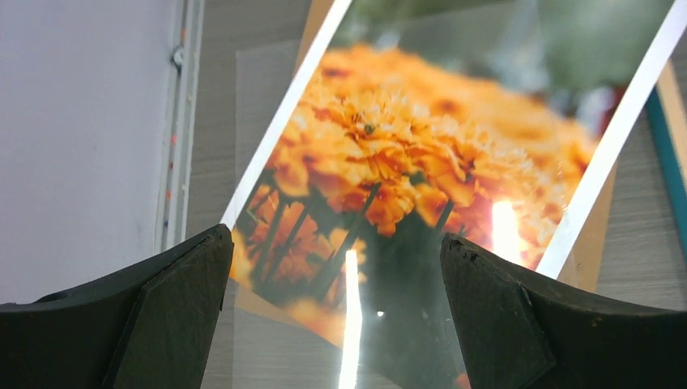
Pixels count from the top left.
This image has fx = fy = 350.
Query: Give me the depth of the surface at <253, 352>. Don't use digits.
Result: Thirty-three centimetres
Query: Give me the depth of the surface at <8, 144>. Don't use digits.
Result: Twenty-eight centimetres
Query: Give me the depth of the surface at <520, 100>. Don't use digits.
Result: Thirty-one centimetres
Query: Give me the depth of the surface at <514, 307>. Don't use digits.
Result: Nine centimetres
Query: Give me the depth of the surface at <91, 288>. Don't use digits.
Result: Eight centimetres
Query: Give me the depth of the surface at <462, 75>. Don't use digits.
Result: Thirty-two centimetres
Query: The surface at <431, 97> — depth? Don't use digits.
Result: Thirty-three centimetres
